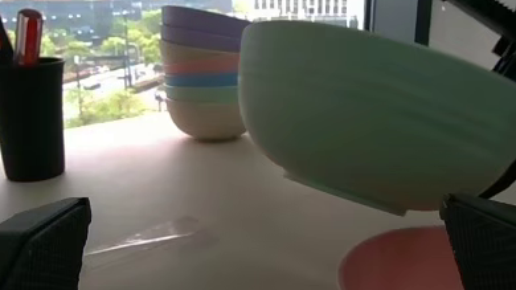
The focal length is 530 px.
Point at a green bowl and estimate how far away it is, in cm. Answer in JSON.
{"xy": [380, 122], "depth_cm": 22.6}
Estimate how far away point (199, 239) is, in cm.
38.8
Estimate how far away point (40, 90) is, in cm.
50.5
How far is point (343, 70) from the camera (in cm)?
22.7
